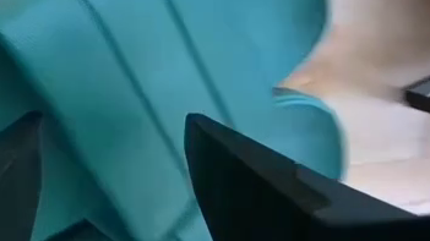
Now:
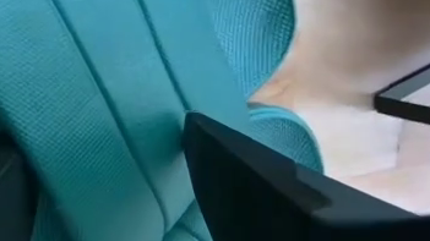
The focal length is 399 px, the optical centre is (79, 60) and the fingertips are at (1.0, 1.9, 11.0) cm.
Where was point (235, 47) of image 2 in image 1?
[267, 41]
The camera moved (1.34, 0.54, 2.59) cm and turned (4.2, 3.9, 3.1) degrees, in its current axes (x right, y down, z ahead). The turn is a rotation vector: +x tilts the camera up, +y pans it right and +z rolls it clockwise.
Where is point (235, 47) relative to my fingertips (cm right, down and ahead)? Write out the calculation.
Same point in image 1: (267, 41)
Lens distortion: small
Without the rotation = (267, 41) rotated by (-4.2, -3.9, -3.1) degrees = (234, 61)
Disparity in y = 61 - 47 = 14 px
Pixels from centre = 61 - 60 = 1 px
Depth = (focal length * move down - pixels from centre * move ahead) / disparity = (399 * 0.54 - 1 * 2.59) / 14 = (215.46 - 2.59) / 14 = 212.87 / 14 = 15.2 cm
Right of the camera = (x - centre x) * depth / focal length = (235 - 79) * 15.2 / 399 = 5.9 cm
Down from the camera = (y - centre y) * depth / focal length = (47 - 60) * 15.2 / 399 = -0.5 cm
Offset = (right, down, depth) - fingertips = (5.9, -0.5, 15.2) - (1.0, 1.9, 11.0) = (4.9, -2.4, 4.2) cm
Would the fingertips close on that exact spot? no
